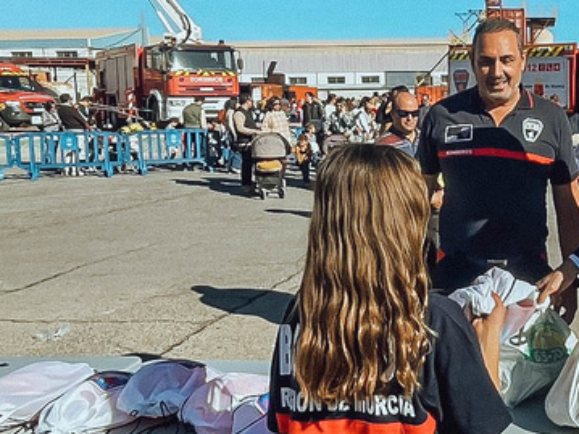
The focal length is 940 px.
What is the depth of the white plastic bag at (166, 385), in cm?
320.7
